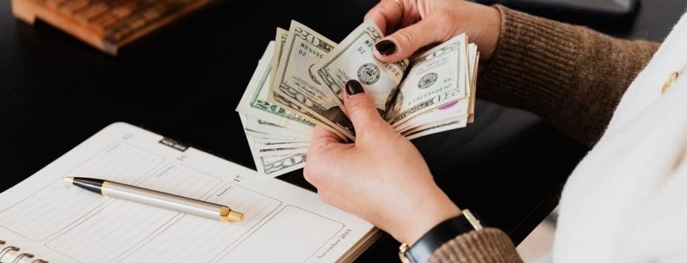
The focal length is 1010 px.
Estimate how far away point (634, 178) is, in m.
0.626
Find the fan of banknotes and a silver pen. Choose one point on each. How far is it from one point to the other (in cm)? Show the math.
Fan of banknotes: at (321, 85), depth: about 76.1 cm
Silver pen: at (156, 199), depth: about 71.6 cm
Gap across the image: about 14.3 cm
Depth gap = 76.1 - 71.6 = 4.5 cm
Total distance = sqrt(gap across the image^2 + depth gap^2) = sqrt(14.3^2 + 4.5^2) = 15.0 cm
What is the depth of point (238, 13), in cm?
102.9
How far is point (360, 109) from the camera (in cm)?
73.2
